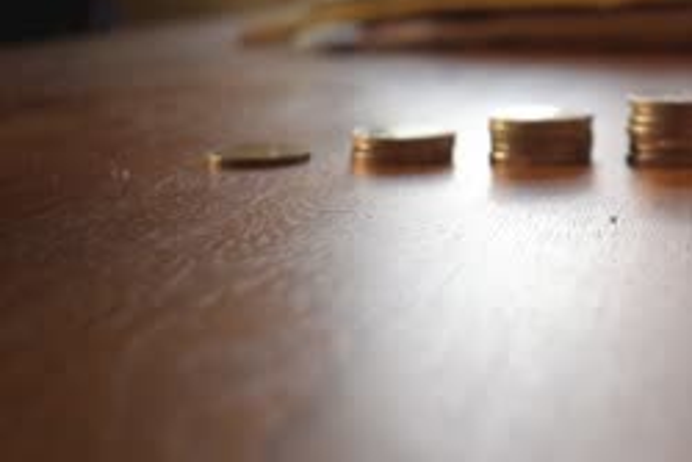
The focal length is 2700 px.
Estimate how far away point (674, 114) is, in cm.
60.0
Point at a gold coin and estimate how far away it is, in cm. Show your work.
Location: (538, 117)
Endpoints: (491, 117), (590, 117)
Size in the image = 590 − 491 = 99 px
Physical size ≈ 2.3 cm
Distance from the camera = focal length × physical size ÷ size in the image = 2700 × 2.3 ÷ 99 = 62.7 cm
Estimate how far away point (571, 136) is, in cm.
60.5
